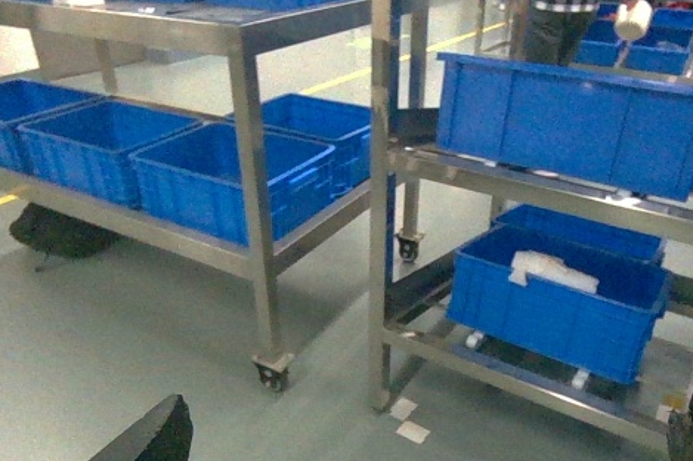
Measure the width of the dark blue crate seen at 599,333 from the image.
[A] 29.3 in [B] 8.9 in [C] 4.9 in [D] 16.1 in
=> [D]
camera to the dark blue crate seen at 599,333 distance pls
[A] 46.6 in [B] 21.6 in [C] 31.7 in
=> [A]
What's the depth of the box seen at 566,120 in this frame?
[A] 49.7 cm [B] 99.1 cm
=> [B]
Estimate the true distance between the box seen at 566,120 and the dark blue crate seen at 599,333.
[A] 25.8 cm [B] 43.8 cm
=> [B]
